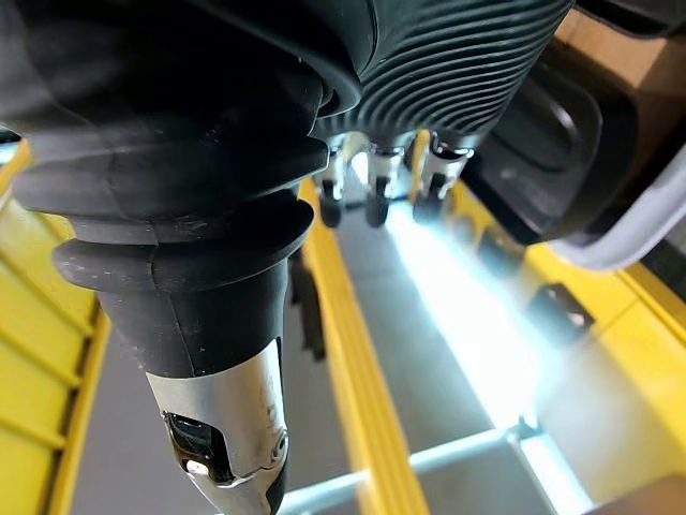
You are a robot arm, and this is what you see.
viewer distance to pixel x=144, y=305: 0.07 meters
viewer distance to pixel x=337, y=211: 0.20 meters
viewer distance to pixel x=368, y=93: 0.10 meters
